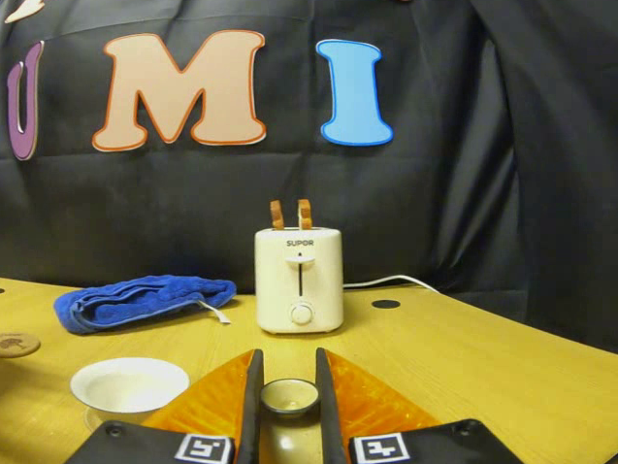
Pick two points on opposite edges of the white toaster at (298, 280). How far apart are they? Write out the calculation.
True span ~ 13.0 cm
Endpoints: (256, 281), (342, 279)
Span in the image = sqrt((342 - 256)**2 + (281 - 279)**2) = 86 px
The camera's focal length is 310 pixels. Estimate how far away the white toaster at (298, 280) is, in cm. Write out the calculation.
Distance from the camera = focal length * true span / span in the image = 310 * 13.0 / 86 = 46.9 cm
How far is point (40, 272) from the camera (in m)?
0.601
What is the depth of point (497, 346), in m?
0.318
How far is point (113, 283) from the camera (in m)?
0.659
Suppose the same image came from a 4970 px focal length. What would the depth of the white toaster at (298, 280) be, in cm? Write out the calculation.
Distance from the camera = focal length * true span / span in the image = 4970 * 13.0 / 86 = 751.3 cm
